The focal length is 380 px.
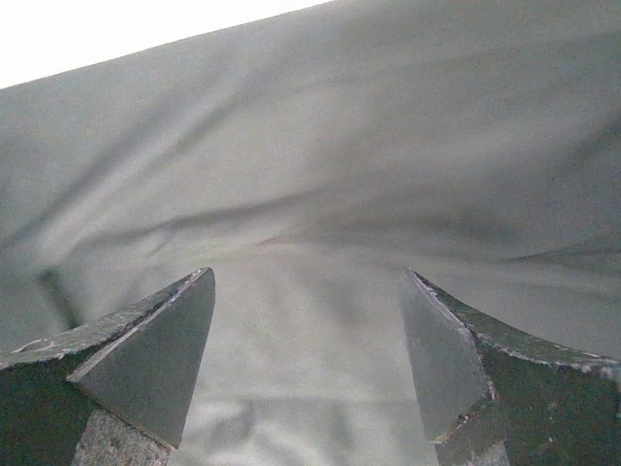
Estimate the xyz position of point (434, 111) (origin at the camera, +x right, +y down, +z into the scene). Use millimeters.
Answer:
(51, -53, 169)

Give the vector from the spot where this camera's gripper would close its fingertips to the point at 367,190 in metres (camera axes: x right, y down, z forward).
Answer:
(0.030, -0.038, 0.041)

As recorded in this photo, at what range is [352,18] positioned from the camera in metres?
0.165

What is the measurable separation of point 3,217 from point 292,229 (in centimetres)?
22.4

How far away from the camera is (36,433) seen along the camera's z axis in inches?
2.39

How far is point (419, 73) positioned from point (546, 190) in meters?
0.076

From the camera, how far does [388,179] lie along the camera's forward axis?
185 mm

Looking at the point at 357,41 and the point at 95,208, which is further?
the point at 95,208

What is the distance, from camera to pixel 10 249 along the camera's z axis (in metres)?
0.284

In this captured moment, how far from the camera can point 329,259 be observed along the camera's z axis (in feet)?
0.687

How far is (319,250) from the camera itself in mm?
209

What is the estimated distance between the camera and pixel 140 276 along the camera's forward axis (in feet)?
0.834

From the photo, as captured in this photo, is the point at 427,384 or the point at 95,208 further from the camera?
the point at 95,208

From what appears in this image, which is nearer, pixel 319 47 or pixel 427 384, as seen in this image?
pixel 427 384

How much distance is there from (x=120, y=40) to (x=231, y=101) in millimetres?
70

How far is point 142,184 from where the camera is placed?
0.747 ft

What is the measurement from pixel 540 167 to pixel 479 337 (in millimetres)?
116

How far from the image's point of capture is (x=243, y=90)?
19.0cm

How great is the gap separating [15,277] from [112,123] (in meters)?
0.170

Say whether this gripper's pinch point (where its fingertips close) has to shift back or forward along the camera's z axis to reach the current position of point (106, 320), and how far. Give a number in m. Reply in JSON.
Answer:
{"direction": "back", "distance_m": 0.055}

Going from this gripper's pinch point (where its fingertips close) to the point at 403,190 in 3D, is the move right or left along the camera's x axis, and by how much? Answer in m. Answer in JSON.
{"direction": "right", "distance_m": 0.046}

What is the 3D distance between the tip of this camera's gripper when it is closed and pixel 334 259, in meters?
0.061

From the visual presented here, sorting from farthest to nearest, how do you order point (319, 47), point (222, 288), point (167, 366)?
point (222, 288) → point (319, 47) → point (167, 366)

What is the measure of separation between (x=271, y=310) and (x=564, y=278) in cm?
15.7

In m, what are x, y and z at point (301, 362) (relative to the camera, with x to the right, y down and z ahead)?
(-0.011, 0.083, 0.240)

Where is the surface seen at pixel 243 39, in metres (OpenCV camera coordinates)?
(-0.036, -0.092, 0.182)

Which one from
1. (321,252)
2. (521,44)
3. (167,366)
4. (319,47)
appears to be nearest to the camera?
(167,366)
